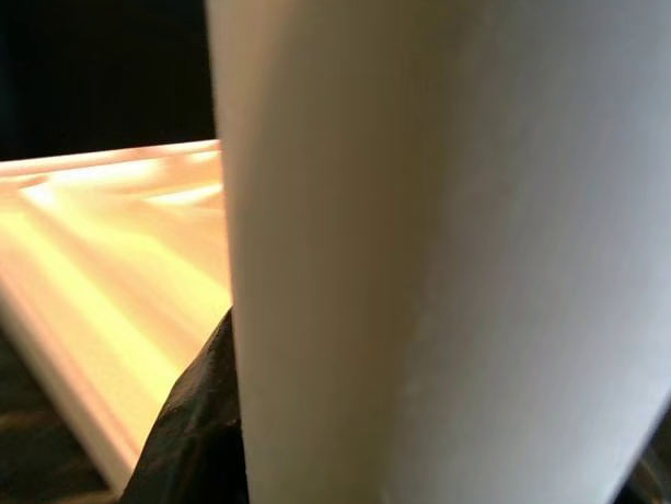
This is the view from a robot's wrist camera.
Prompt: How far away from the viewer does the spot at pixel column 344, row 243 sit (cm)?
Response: 5.3

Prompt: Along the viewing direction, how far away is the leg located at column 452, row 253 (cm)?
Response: 5.1

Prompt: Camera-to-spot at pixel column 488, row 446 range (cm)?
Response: 6.0

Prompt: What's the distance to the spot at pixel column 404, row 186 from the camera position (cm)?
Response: 4.9

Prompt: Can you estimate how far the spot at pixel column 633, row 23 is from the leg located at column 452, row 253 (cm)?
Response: 2.9

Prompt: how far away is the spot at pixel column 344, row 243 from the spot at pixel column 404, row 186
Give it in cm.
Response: 1.0

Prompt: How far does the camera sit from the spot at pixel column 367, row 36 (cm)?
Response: 4.0

